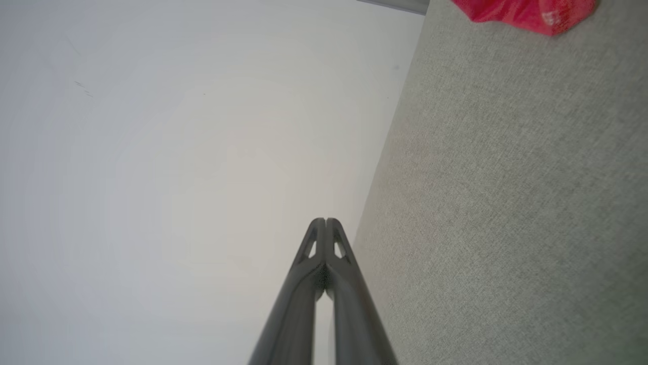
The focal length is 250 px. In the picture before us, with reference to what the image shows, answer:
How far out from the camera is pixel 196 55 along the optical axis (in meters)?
0.482

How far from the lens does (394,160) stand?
32.5cm

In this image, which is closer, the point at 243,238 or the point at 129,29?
the point at 129,29

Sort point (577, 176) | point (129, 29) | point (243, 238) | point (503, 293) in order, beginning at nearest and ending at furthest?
point (577, 176) < point (503, 293) < point (129, 29) < point (243, 238)

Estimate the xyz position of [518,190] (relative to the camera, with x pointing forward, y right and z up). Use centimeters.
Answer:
(14.5, 11.6, -0.5)

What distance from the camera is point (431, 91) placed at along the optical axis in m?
0.255

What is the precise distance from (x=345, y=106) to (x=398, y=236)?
35.6 centimetres

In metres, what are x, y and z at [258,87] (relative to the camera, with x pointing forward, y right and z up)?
(0.523, -0.134, 0.200)

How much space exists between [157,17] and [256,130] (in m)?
0.269

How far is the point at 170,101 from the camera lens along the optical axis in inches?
19.81

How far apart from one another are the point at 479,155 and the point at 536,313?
4.01 inches

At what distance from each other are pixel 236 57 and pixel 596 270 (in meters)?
0.569

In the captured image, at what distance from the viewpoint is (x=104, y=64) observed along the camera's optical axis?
457mm

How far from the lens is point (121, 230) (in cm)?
59.3

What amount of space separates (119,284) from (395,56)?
2.910ft

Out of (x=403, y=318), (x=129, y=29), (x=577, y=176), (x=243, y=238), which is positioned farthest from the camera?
(x=243, y=238)

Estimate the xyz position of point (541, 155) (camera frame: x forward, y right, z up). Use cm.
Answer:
(13.3, 12.0, 1.5)

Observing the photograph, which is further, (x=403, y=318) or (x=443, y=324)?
(x=403, y=318)

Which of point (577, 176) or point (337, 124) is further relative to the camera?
point (337, 124)

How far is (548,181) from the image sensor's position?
0.128 meters

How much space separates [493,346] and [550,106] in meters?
0.146

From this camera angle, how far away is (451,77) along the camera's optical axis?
0.222m

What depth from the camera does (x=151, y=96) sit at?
0.495 m
